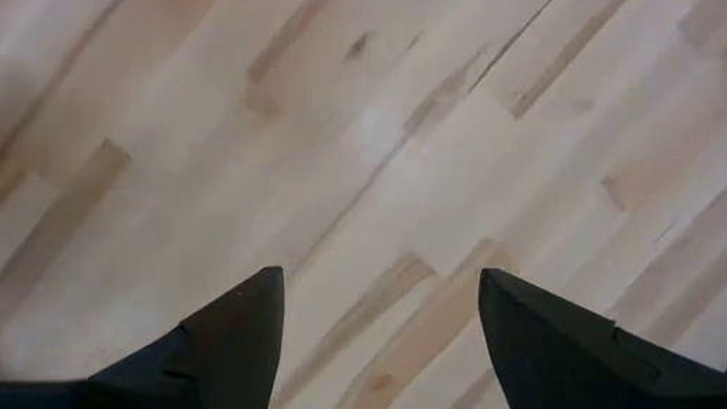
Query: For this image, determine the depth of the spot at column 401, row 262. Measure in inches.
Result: 14.4 in, roughly.
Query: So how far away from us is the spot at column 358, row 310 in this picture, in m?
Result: Maybe 0.368 m.
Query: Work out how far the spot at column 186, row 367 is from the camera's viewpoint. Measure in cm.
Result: About 6.0 cm.
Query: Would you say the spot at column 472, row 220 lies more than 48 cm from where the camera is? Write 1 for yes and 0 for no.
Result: 0
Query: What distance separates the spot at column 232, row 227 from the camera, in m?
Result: That's 0.338 m.
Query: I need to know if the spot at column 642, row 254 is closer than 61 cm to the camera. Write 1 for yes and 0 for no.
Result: 1
